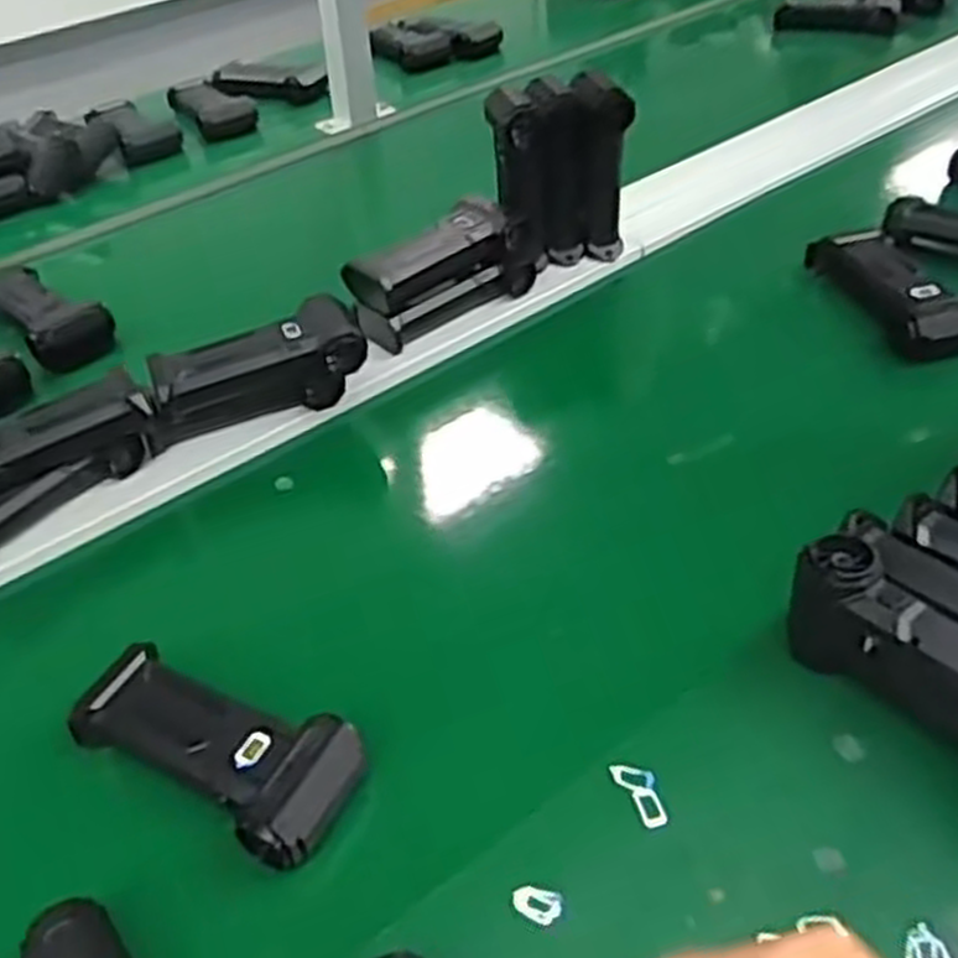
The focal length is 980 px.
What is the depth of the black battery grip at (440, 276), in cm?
83.0
